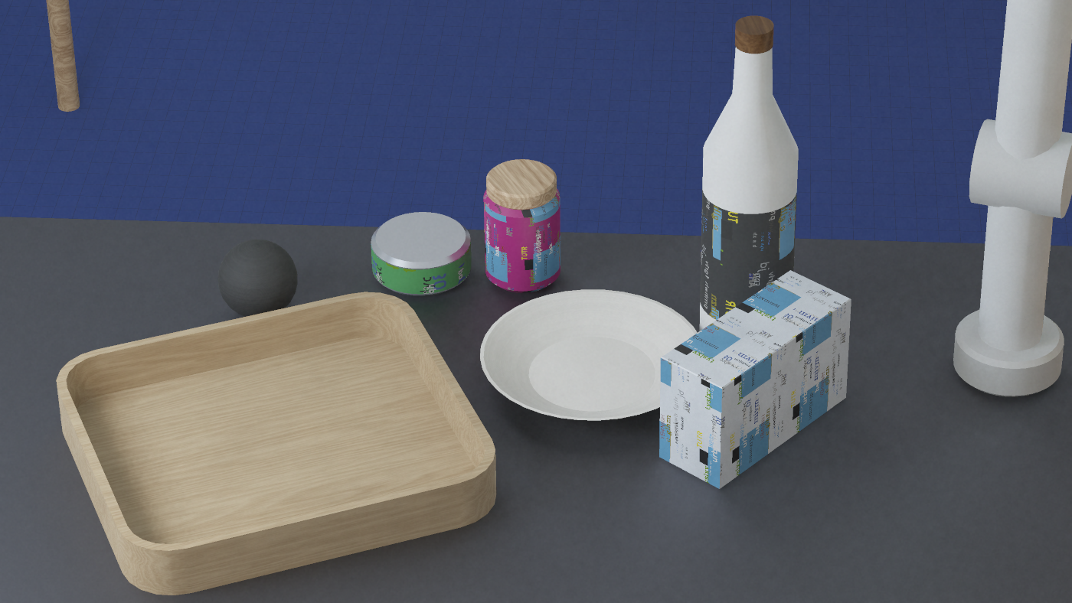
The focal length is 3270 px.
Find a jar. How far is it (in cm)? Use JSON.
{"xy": [522, 226], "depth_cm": 272.8}
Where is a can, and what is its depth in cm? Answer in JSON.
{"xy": [421, 253], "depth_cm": 276.2}
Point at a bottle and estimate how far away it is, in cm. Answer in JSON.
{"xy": [747, 183], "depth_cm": 258.1}
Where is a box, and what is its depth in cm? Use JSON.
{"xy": [753, 378], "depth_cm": 252.3}
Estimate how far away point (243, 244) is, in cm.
272.4
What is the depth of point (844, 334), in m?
2.60
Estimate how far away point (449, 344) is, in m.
2.71
